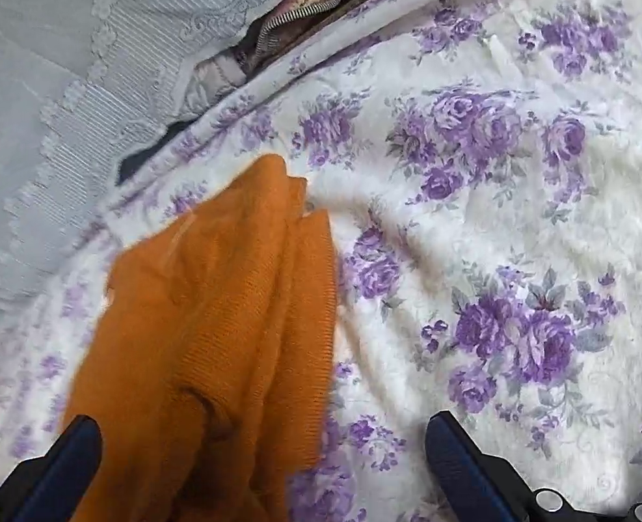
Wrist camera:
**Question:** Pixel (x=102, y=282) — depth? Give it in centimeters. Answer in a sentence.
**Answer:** The depth is 41.2cm.

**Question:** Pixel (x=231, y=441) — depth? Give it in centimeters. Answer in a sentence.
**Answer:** The depth is 11.6cm.

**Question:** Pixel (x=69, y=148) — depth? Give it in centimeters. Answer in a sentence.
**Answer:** The depth is 55.0cm.

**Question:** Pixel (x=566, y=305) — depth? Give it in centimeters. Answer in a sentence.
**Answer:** The depth is 10.0cm.

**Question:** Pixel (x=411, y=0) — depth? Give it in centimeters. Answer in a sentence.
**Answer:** The depth is 19.7cm.

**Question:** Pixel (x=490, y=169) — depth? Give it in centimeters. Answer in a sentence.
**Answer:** The depth is 14.8cm.

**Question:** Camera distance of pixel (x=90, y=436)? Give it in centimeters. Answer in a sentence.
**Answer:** It's roughly 8.9cm from the lens.

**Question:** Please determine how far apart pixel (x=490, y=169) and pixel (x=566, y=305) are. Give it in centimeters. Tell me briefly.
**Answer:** About 6.8cm, straight-line.

